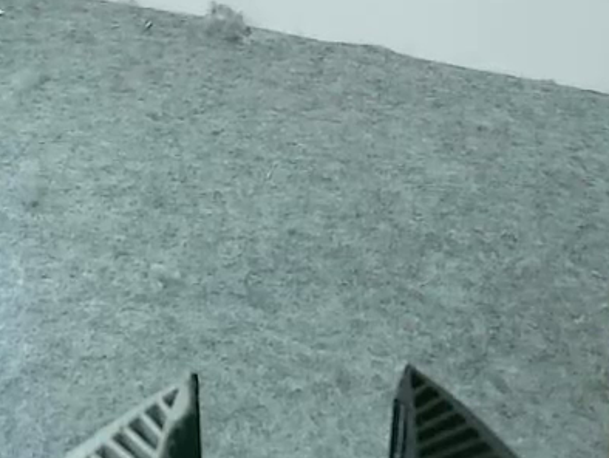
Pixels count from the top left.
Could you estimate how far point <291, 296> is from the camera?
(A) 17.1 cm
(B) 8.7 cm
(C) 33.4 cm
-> C
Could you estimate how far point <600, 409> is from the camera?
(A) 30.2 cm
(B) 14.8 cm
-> A
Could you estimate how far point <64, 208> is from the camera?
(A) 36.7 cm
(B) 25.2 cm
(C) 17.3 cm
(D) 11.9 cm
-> A
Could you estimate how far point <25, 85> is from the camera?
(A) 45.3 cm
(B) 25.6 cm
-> A
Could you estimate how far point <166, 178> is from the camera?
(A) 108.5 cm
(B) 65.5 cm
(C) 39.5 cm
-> C
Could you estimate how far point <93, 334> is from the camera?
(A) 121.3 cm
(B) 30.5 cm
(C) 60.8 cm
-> B
